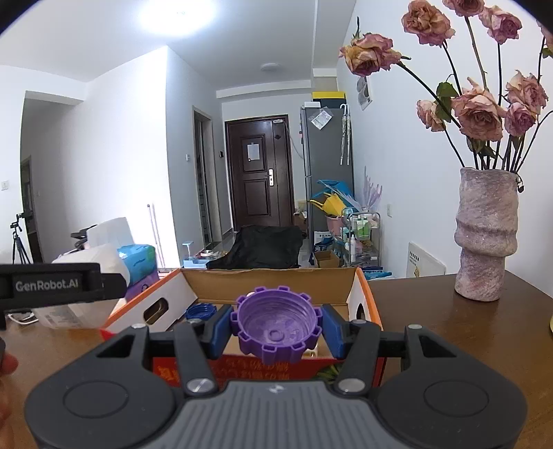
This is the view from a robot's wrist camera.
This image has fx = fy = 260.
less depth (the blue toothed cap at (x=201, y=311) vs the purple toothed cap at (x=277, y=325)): the purple toothed cap
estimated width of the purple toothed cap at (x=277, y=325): 1.7 in
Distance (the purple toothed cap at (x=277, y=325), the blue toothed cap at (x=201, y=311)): 12.0 in
